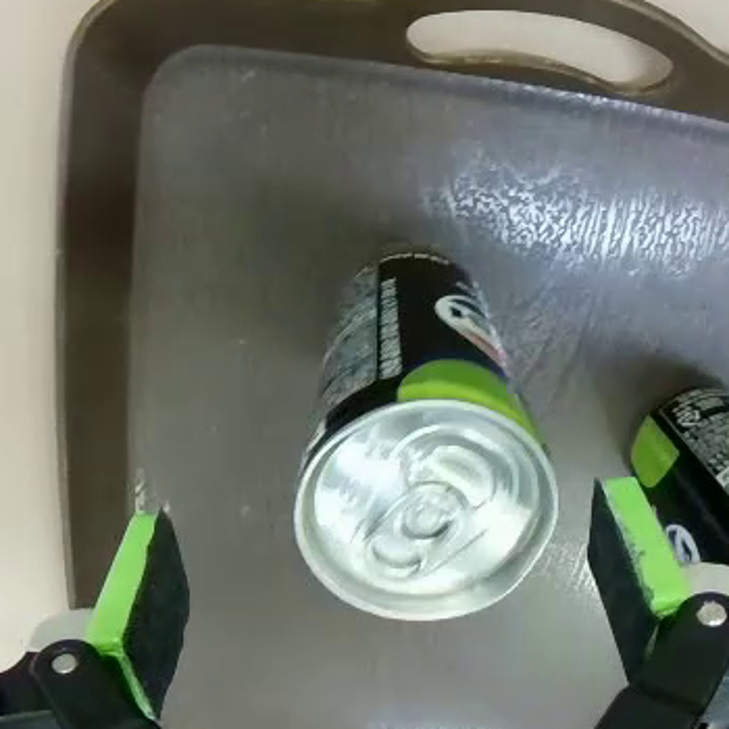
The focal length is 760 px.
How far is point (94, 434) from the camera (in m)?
0.265
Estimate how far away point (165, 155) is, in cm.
24.5
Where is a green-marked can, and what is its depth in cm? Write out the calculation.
Position in the image: (423, 496)
Opposite edges: (320, 416), (550, 467)
Apparent span = √((550 - 320)² + (467 - 416)²) = 236 px
Actual span ≈ 4.6 cm
Depth = focal length × actual span / apparent span = 760 × 4.6 / 236 = 14.8 cm
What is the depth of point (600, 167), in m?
0.238
